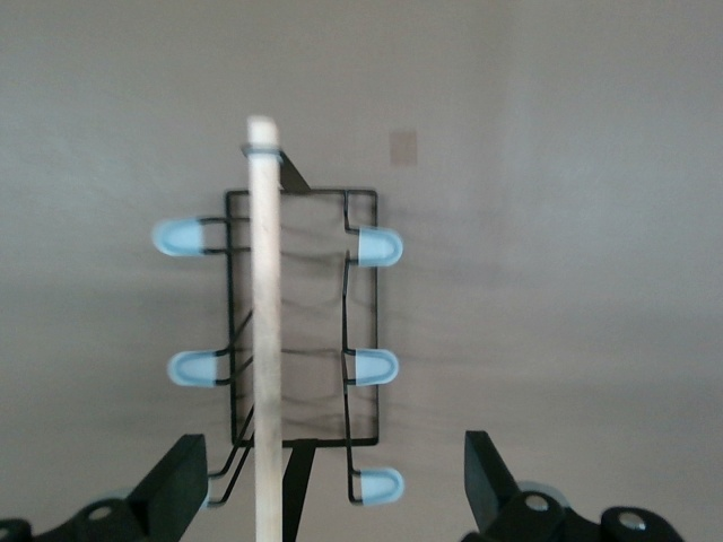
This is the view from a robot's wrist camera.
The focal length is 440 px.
The rod located at (264, 340) sits 0.211 metres from the camera.
The rod located at (264, 340) lies at a distance from point (129, 348) of about 0.242 metres.
distance from point (668, 224) to point (286, 84) is roughly 0.362 metres
From the lens, point (129, 348) is about 0.388 metres away.
